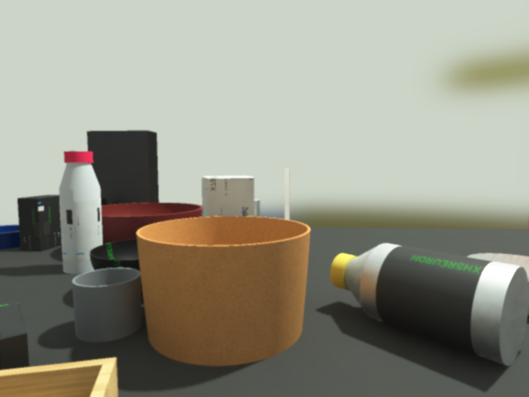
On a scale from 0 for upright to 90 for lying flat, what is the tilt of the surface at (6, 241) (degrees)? Approx. 0 degrees
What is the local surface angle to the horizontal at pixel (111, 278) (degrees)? Approx. 90 degrees
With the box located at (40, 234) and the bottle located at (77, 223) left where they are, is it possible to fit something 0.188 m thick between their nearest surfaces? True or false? False
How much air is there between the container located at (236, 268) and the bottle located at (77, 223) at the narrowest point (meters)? Approx. 0.161 m
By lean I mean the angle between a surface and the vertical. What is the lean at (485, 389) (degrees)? Approx. 90 degrees
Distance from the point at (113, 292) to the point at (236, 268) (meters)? Approx. 0.101 m
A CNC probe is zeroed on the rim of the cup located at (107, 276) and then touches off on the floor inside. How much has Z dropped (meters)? Approx. 0.037 m
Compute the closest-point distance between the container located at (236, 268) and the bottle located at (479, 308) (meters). Approx. 0.031 m
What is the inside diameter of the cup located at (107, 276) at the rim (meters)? Approx. 0.044 m
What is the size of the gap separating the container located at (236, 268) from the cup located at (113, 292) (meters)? Approx. 0.004 m
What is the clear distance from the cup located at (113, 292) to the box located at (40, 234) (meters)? Approx. 0.299 m
